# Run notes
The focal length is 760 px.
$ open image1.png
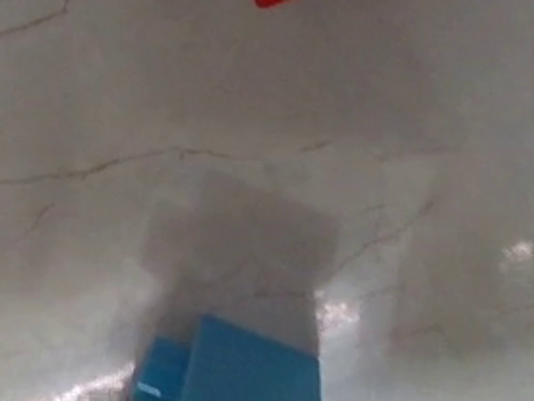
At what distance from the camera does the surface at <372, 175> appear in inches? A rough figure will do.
4 inches
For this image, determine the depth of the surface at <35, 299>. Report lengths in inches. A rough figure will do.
4 inches
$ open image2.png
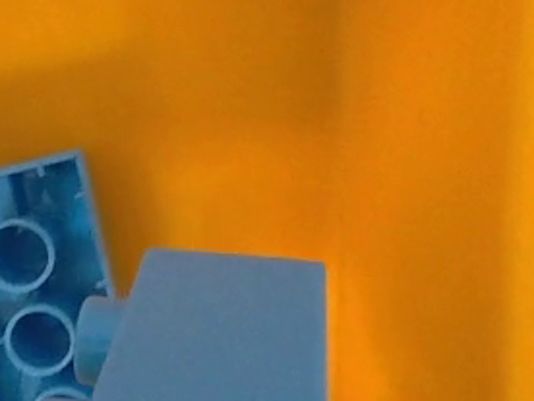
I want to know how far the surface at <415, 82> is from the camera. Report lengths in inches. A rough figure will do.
5 inches
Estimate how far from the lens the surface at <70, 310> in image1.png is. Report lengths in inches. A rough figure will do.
4 inches
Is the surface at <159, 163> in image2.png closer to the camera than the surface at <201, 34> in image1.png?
No
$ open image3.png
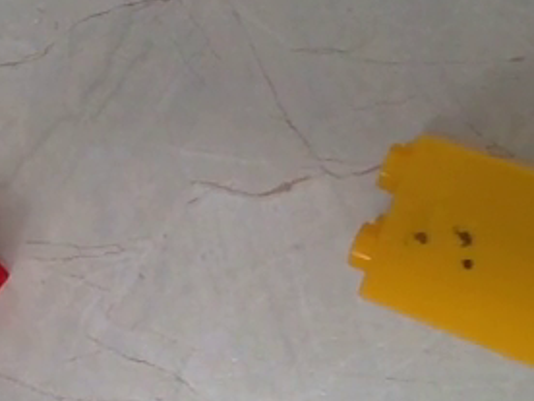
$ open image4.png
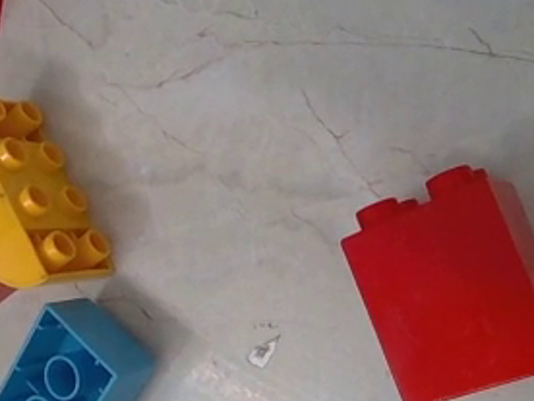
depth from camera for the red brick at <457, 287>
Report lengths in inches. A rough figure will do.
6 inches
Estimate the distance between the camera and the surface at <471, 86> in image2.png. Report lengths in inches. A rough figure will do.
4 inches
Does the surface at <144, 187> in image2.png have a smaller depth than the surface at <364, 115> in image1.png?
No
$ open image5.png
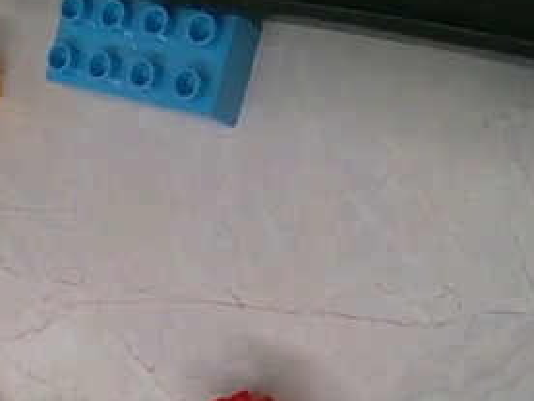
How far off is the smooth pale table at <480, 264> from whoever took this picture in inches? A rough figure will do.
8 inches
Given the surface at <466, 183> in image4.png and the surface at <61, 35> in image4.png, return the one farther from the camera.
The surface at <61, 35> in image4.png
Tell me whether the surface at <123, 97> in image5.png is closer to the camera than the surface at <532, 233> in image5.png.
No
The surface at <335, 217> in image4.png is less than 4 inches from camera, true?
No
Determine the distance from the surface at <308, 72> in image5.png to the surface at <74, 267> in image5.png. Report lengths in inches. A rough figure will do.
4 inches
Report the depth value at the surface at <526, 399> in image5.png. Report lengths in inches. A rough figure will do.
8 inches
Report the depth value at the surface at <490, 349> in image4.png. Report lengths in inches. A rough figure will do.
6 inches
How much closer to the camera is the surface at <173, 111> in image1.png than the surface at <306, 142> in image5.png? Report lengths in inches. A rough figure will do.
5 inches
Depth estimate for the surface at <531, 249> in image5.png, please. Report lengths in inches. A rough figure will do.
8 inches
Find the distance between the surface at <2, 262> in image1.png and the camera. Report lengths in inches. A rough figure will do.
4 inches
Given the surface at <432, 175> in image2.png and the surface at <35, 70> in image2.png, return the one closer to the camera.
The surface at <432, 175> in image2.png
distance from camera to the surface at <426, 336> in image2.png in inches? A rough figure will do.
4 inches
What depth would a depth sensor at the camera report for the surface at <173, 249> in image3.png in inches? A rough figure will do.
8 inches
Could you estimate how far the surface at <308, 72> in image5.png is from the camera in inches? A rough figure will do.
9 inches
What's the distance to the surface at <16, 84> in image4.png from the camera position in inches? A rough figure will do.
10 inches
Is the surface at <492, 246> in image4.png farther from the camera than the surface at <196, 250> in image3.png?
No
